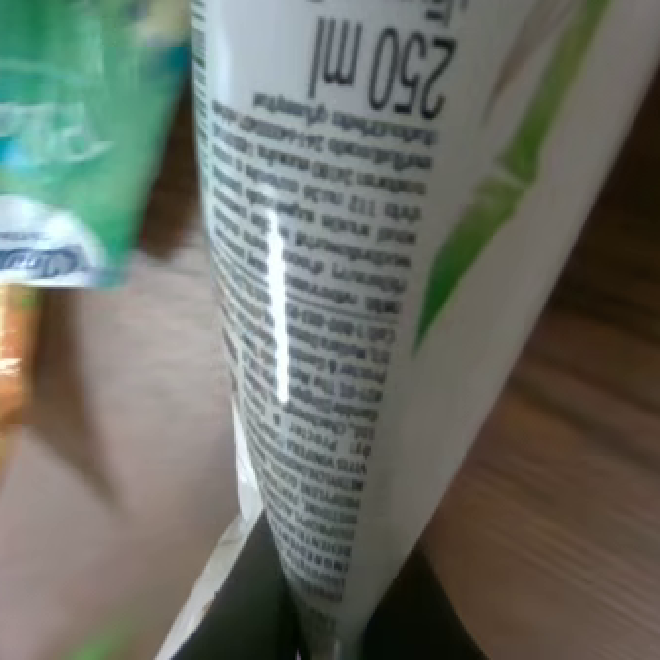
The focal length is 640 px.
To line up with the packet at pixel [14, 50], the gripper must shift left.
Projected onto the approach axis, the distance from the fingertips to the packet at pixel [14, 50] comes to 46 mm.
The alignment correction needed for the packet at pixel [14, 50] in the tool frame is 55 mm to the left and 66 mm up.
